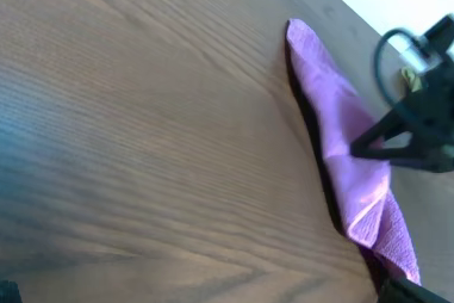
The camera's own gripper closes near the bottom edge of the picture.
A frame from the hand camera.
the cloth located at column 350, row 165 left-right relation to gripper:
Right.
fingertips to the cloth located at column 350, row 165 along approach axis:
0.272 m.
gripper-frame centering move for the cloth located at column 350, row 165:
Right: 0.157 m, down: 0.102 m.
